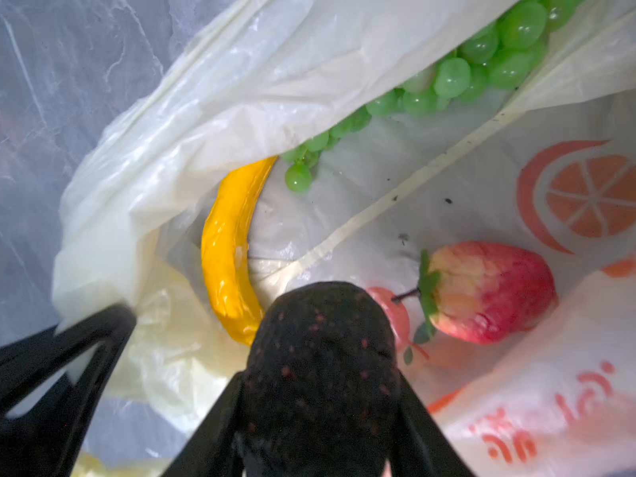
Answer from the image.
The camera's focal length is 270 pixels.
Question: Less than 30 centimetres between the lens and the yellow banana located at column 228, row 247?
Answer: yes

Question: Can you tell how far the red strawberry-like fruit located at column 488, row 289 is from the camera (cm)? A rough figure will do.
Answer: About 14 centimetres from the camera.

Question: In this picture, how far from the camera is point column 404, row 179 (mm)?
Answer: It's 184 millimetres away.

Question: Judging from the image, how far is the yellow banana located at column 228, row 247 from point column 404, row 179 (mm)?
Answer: Around 128 millimetres.

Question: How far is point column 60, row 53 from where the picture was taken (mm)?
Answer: About 253 millimetres.

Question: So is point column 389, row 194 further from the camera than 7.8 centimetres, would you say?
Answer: yes

